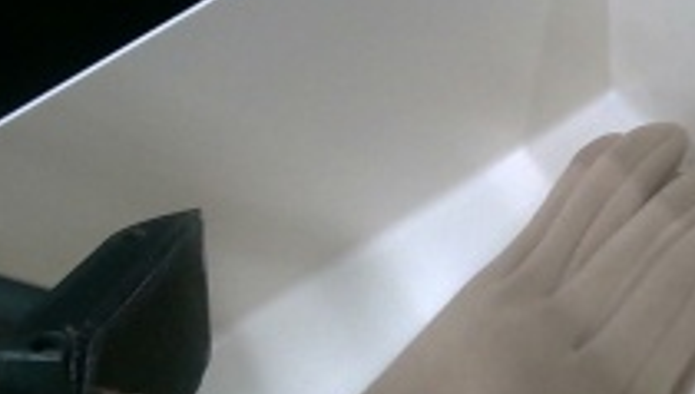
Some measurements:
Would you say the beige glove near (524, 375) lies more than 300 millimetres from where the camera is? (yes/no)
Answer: No.
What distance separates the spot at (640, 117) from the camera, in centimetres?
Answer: Roughly 30.6 centimetres.
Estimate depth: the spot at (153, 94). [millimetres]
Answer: It's roughly 227 millimetres from the lens.
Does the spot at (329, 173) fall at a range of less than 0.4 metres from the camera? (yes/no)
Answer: Yes.
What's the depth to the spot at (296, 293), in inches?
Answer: I'd say 12.3 inches.
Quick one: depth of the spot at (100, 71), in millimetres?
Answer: About 217 millimetres.
